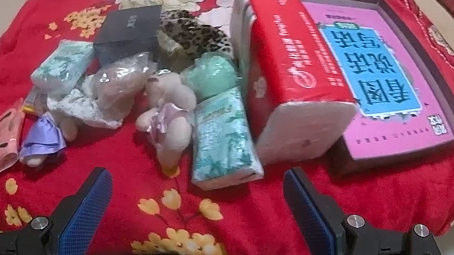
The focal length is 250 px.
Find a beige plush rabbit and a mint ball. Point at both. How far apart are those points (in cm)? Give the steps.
Beige plush rabbit: pixel (166, 117), depth ≈ 20.0 cm
Mint ball: pixel (211, 76), depth ≈ 21.8 cm
Difference in the image plane ≈ 5.0 cm
Depth difference = 21.8 - 20.0 = 1.8 cm
Straight-line distance = √(difference in the image plane² + depth difference²) = √(5.0² + 1.8²) = 5.3 cm
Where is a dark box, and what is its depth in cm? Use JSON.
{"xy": [130, 31], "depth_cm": 25.6}
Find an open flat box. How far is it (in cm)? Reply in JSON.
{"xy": [380, 68], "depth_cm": 27.9}
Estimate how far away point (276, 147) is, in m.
0.192
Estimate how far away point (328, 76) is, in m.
0.169
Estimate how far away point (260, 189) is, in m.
0.198
